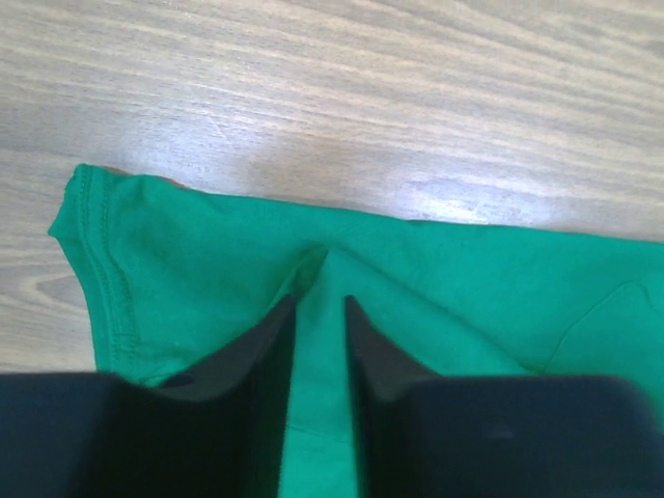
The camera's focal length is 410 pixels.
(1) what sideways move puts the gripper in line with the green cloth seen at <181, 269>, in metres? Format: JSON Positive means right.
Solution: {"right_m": -0.067}
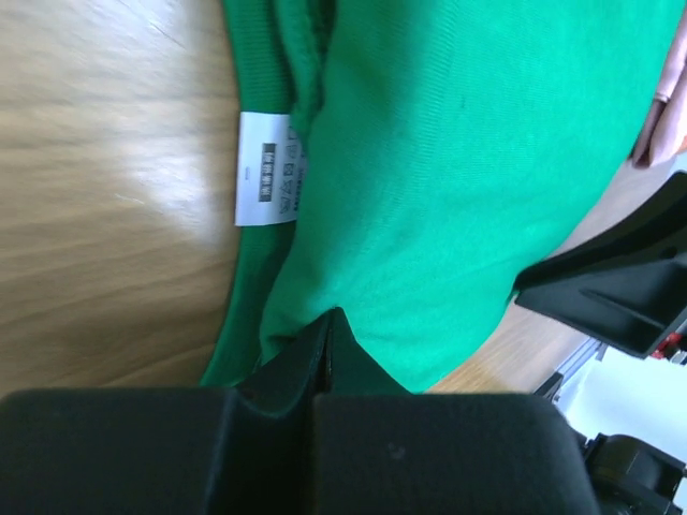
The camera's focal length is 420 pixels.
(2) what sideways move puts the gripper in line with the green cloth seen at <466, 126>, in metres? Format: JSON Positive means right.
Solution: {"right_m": 0.042}
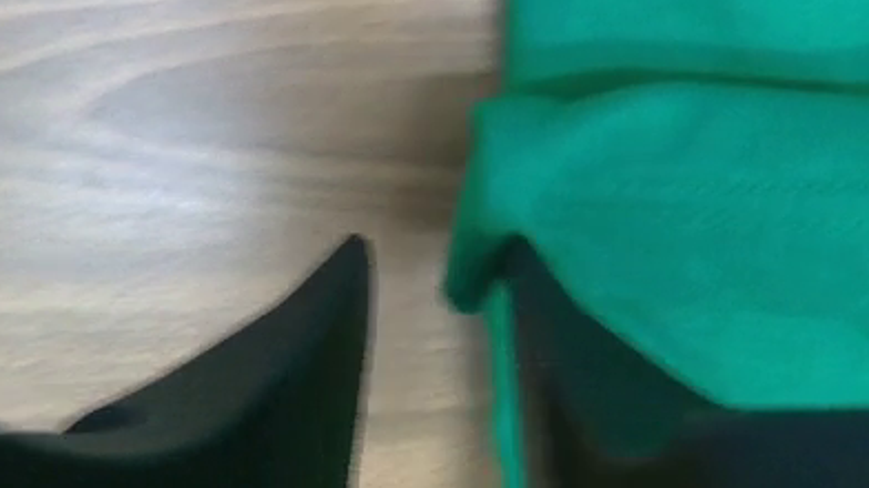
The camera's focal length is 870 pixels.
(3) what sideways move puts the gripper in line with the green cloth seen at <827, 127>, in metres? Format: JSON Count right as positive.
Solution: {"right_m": 0.071}
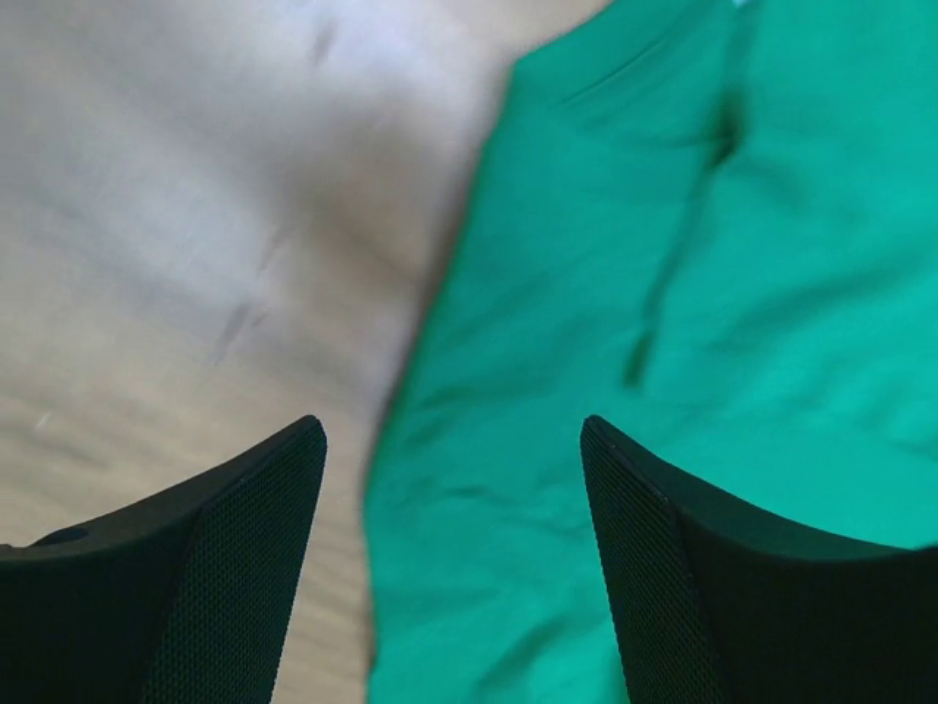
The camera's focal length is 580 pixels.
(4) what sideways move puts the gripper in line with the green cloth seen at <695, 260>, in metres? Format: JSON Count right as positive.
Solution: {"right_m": 0.084}
